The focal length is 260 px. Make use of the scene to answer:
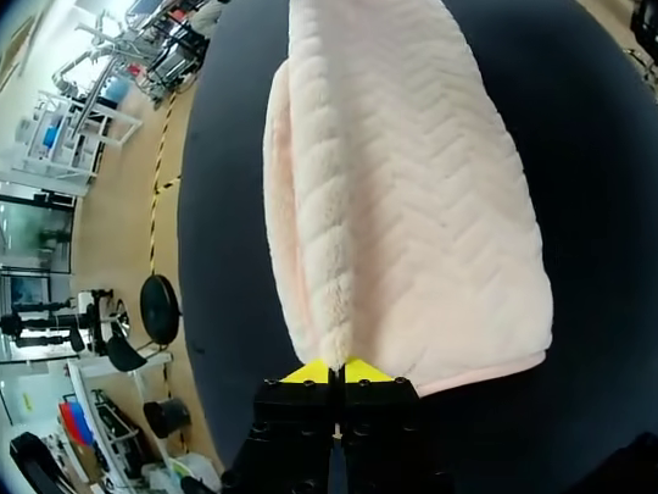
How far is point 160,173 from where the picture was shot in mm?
1604

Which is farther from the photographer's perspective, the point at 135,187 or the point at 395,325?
the point at 135,187

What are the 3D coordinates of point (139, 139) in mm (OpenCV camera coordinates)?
(-1892, -1091, 1901)

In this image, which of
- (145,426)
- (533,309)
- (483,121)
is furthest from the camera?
(145,426)

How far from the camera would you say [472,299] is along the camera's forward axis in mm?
123

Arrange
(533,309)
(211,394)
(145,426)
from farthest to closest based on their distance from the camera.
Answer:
(145,426), (211,394), (533,309)

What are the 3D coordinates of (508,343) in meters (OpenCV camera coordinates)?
(0.102, 0.054, 0.113)

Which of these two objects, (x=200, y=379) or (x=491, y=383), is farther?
(x=200, y=379)

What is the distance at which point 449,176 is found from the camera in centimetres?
13.5

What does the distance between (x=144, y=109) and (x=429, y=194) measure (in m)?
3.191

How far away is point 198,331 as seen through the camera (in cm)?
25.9

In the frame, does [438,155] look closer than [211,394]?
Yes

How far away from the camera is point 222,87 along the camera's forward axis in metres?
0.297

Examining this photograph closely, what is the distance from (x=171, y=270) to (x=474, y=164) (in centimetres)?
168.7

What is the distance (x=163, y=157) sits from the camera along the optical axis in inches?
63.60

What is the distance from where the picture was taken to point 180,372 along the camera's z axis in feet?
4.335

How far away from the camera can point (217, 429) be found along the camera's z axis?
0.784 feet

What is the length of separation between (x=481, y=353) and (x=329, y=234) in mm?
105

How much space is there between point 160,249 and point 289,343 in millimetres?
1690

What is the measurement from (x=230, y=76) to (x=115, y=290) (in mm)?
2512

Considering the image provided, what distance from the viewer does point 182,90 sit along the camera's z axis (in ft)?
5.573

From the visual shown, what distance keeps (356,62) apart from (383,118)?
5.1 centimetres

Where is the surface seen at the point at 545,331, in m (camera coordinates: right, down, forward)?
(0.129, 0.049, 0.107)
